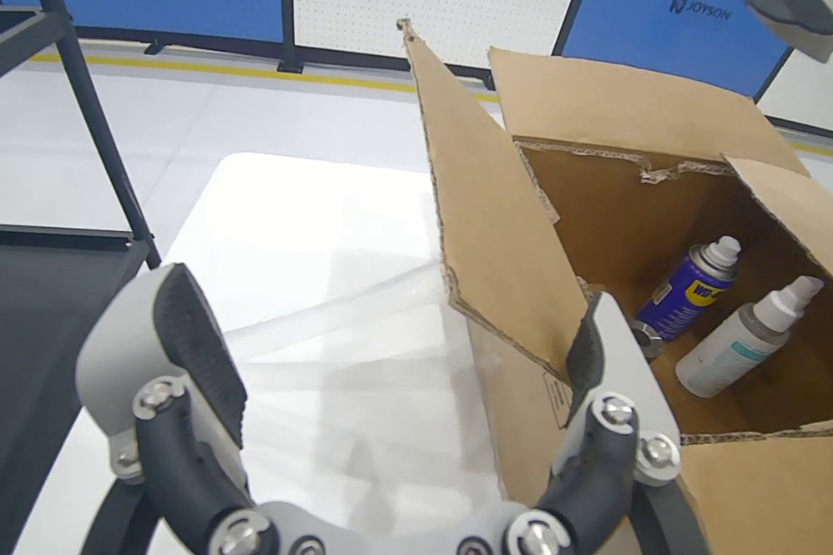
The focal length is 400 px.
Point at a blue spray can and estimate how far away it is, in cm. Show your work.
Position in the image: (687, 290)
Edges: (673, 271), (712, 304)
Apparent size = √((712 − 673)² + (304 − 271)²) = 51 px
Real size ≈ 4.1 cm
Depth = focal length × real size / apparent size = 400 × 4.1 / 51 = 32.2 cm
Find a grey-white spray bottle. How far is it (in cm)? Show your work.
Position in the image: (744, 335)
Edges: (734, 311), (769, 355)
Apparent size = √((769 − 734)² + (355 − 311)²) = 56 px
Real size ≈ 4.0 cm
Depth = focal length × real size / apparent size = 400 × 4.0 / 56 = 28.6 cm
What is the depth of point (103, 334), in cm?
8.8
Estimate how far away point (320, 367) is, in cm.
33.1
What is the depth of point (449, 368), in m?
0.344
